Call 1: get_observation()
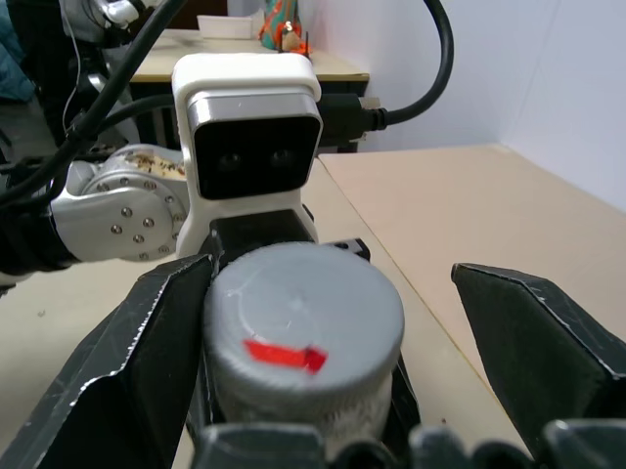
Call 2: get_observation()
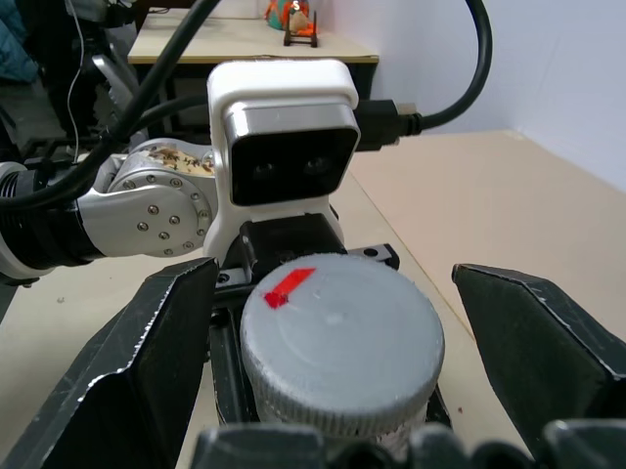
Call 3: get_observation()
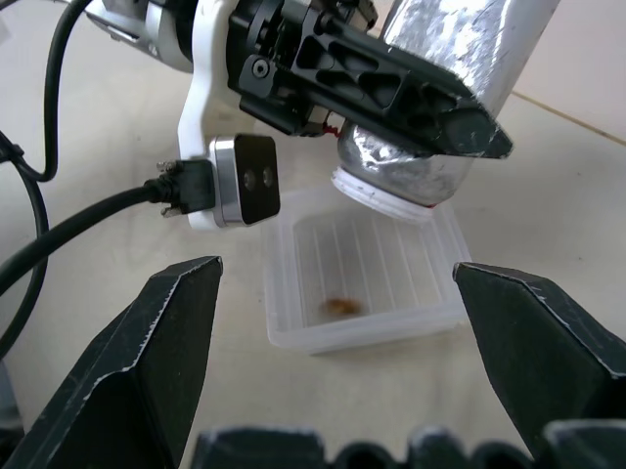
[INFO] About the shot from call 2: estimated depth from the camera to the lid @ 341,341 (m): 0.082
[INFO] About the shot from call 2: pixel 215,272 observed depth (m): 0.105
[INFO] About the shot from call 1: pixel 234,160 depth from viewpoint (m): 0.123
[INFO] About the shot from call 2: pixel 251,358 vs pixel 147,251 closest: pixel 251,358
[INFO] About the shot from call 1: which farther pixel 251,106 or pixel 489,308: pixel 251,106
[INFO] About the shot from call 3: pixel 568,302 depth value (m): 0.069
